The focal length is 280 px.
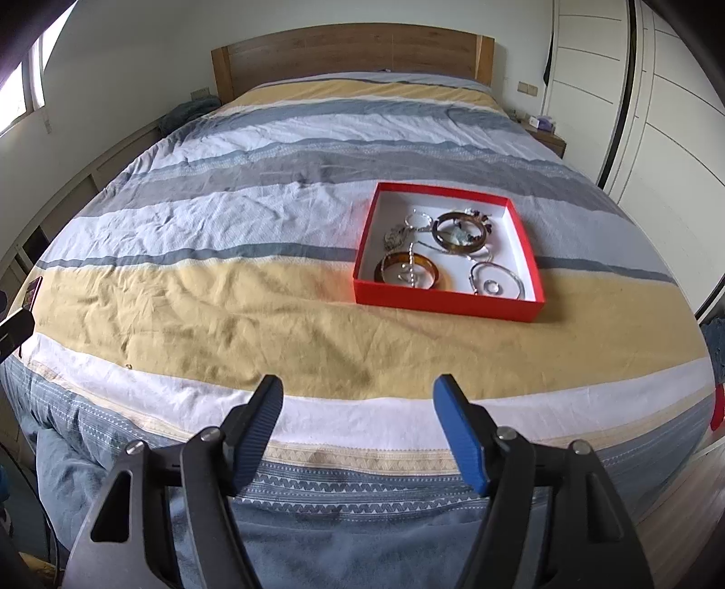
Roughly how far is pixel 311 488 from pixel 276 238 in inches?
12.01

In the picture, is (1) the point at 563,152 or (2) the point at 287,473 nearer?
(2) the point at 287,473

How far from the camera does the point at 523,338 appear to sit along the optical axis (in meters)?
0.26

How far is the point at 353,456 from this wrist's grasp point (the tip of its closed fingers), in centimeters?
9.8

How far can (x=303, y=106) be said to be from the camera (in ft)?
3.27

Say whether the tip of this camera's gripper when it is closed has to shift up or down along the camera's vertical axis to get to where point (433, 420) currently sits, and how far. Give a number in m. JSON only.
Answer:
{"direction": "down", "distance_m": 0.055}

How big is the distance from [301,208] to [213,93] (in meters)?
1.97

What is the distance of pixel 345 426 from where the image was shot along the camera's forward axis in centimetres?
20.8

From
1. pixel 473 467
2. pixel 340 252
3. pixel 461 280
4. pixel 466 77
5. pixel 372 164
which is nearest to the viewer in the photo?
pixel 473 467

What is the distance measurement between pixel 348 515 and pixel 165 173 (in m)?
0.91

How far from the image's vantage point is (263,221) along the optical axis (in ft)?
1.28

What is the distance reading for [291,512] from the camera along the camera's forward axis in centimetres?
16.0

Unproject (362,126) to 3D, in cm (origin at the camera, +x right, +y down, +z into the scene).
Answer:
(1.0, -53.2, 70.6)

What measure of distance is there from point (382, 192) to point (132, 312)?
0.41 metres

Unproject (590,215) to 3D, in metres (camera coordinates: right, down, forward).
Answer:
(0.484, -0.188, 0.409)

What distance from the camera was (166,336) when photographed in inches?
10.22

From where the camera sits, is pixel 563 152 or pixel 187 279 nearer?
pixel 187 279

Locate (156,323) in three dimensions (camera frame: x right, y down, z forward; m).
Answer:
(-0.246, 0.022, 0.273)

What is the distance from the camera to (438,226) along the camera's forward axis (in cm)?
37.4

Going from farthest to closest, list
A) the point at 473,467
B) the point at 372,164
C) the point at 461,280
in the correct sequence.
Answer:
the point at 372,164
the point at 461,280
the point at 473,467

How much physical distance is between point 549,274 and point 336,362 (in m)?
0.30

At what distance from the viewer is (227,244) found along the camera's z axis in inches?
14.25

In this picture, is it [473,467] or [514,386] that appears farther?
[514,386]

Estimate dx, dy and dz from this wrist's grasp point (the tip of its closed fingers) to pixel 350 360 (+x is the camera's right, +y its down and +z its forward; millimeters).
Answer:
(-8, 14, 123)

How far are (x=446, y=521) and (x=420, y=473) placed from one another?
47mm

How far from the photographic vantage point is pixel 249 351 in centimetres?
25.4

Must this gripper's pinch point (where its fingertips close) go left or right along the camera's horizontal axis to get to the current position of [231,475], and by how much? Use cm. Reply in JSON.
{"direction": "left", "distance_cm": 3.6}
